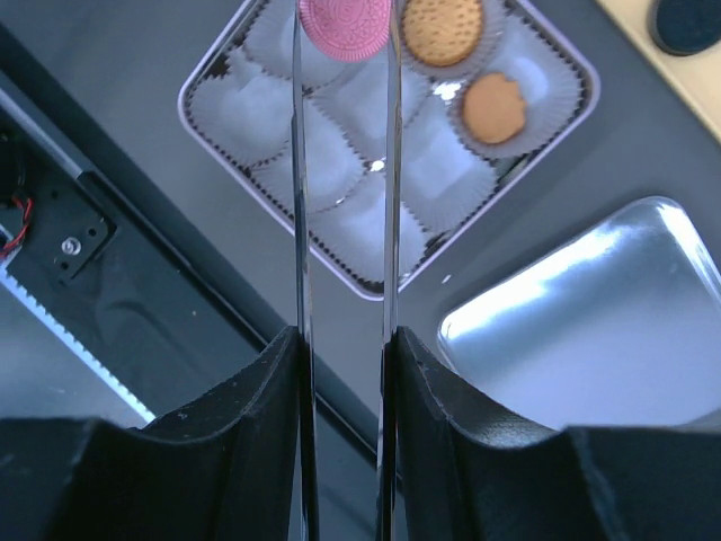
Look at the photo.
Confirm or deny: the orange cookie @ (493, 106) is wider than 0.09 metres. Yes or no?
no

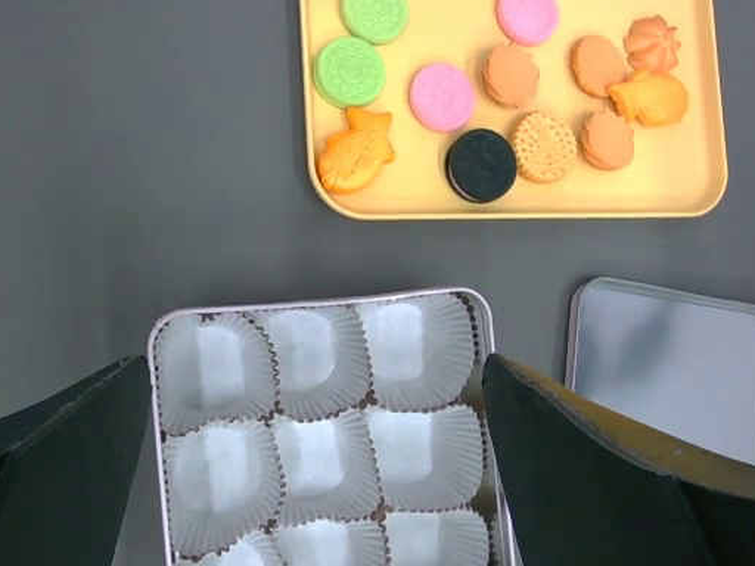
Confirm or deny: the black cookie @ (482, 161) is wider than 0.1 metres. Yes or no?
no

